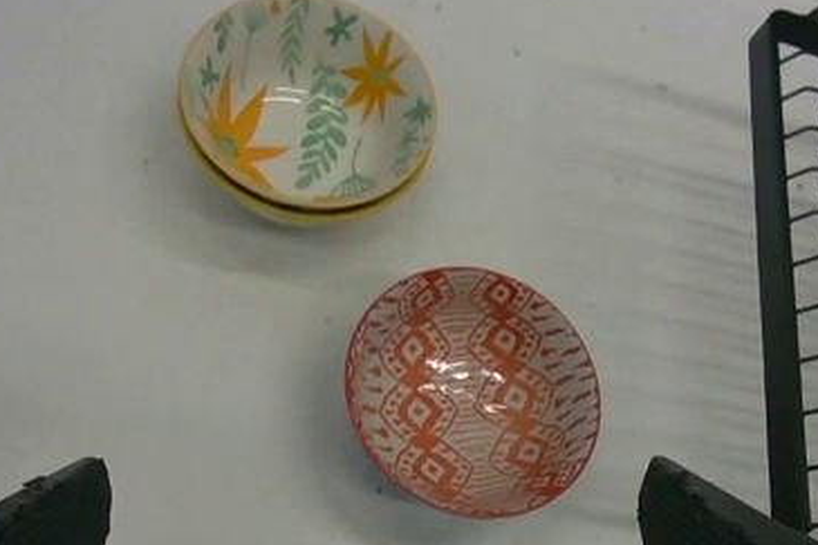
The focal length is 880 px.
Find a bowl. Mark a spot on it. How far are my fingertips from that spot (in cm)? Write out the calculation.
Where the fingertips would meet: at (365, 517), depth ≈ 14.8 cm
Bowl: at (305, 97), depth ≈ 45.7 cm
Forward = object depth - fingertip depth = 45.7 - 14.8 = 30.9 cm
Right of the fingertips ≈ -4.8 cm
Down from the fingertips ≈ -16.8 cm
Total distance = √(forward² + right² + down²) = √(30.9² + (-4.8)² + (-16.8)²) = 35.5 cm
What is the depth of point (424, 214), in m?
0.48
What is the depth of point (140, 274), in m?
0.42
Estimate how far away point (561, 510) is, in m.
0.43
